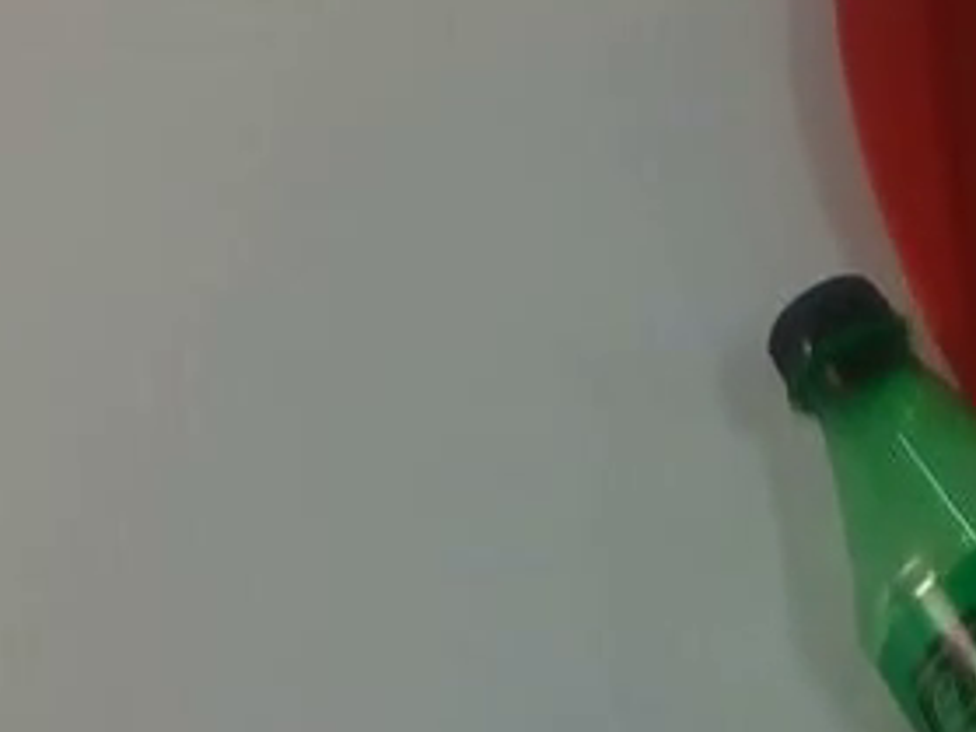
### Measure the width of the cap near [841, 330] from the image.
2.7 centimetres

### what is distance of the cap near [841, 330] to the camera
46.5 centimetres

